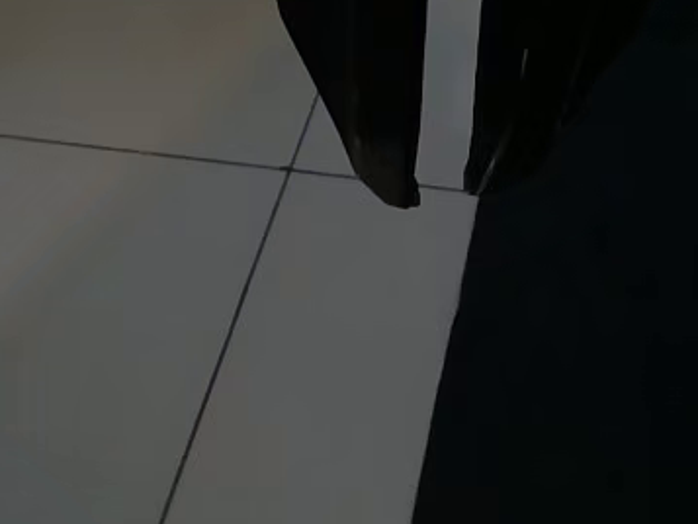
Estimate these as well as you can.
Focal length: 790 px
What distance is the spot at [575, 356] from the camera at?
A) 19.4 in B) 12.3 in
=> A)
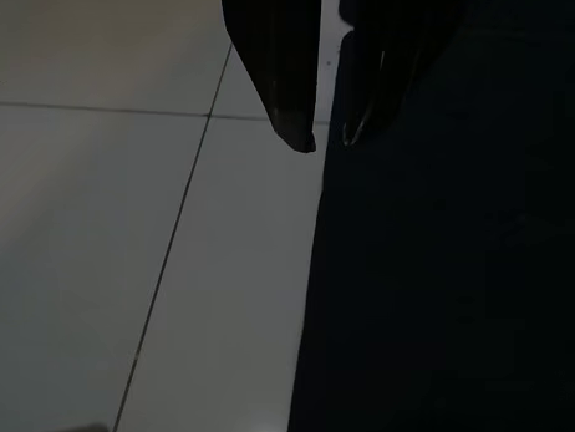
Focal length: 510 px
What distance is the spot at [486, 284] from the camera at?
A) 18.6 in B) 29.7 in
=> A)
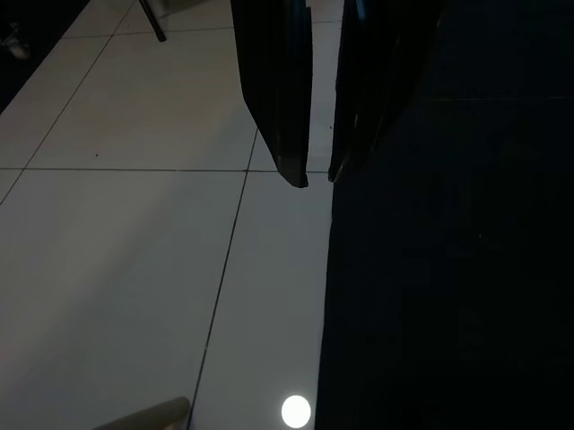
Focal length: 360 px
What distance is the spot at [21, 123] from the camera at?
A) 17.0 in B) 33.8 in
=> B)
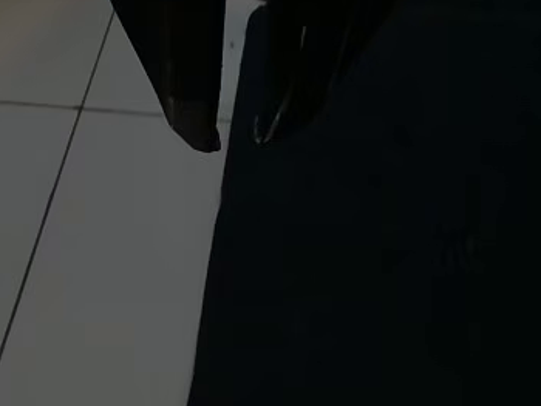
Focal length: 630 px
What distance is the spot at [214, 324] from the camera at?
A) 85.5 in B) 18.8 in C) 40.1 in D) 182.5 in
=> B)
